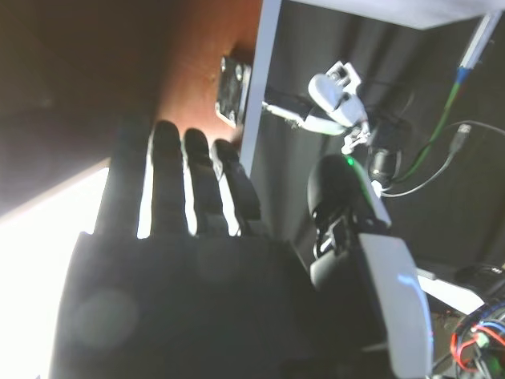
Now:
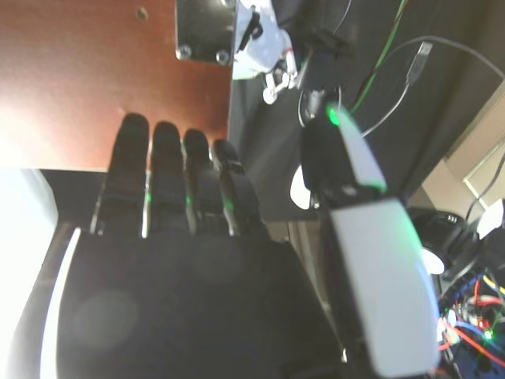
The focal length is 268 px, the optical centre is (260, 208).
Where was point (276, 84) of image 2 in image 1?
[353, 141]
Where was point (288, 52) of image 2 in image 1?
[365, 122]
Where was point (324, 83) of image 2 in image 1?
[386, 145]
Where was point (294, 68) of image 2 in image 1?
[367, 131]
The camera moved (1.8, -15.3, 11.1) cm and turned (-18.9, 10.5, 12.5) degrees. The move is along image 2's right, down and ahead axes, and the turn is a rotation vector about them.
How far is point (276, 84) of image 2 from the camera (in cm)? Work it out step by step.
Same point in image 1: (353, 141)
Lens distortion: small
Without the rotation = (353, 141) rotated by (18.9, -10.5, -12.5) degrees = (282, 24)
Shift in y = 24 - 84 = -60 px
Pixels from centre = 24 - 208 = -184 px
Depth = (focal length · move down - pixels from centre · move ahead) / shift = (268 · (-15.3) - (-184) · 11.1) / (-60) = (-4100.4 - (-2042.4)) / (-60) = -2058 / (-60) = 34.3 cm
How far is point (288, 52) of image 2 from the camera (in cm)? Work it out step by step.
Same point in image 1: (365, 122)
Lens distortion: small
Without the rotation = (365, 122) rotated by (18.9, -10.5, -12.5) degrees = (292, -3)
Shift in y = -3 - 52 = -55 px
Pixels from centre = -3 - 208 = -211 px
Depth = (focal length · move down - pixels from centre · move ahead) / shift = (268 · (-15.3) - (-211) · 11.1) / (-55) = (-4100.4 - (-2342.1)) / (-55) = -1758.3 / (-55) = 32.0 cm
